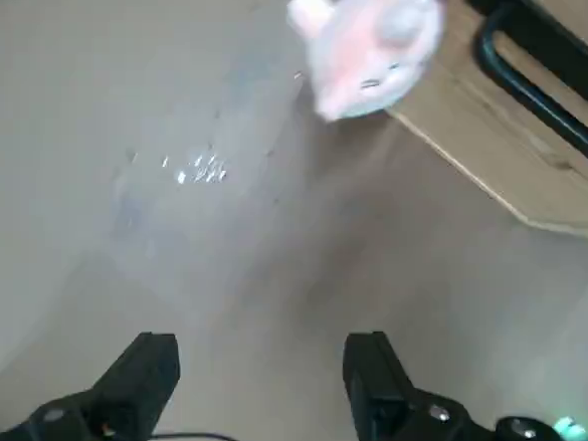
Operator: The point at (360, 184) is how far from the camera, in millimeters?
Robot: approximately 469 mm
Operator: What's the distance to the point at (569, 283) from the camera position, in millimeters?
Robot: approximately 507 mm
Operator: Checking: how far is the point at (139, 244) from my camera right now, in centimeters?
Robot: approximately 45.4 cm
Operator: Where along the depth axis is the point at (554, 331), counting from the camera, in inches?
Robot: approximately 20.1 in
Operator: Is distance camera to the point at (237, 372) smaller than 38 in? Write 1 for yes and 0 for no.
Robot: 1
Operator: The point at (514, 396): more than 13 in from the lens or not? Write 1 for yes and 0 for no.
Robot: 1
